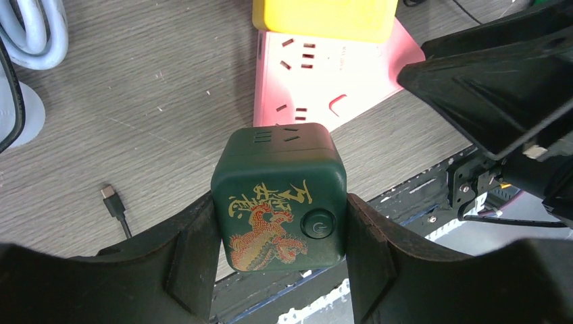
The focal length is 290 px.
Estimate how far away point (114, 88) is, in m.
0.183
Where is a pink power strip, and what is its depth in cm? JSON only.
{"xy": [325, 77], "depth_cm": 19.3}
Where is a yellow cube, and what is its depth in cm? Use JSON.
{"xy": [342, 19], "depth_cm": 12.4}
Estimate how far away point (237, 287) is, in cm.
30.0
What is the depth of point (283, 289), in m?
0.328
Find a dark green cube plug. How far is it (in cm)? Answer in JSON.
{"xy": [279, 175], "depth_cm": 11.6}
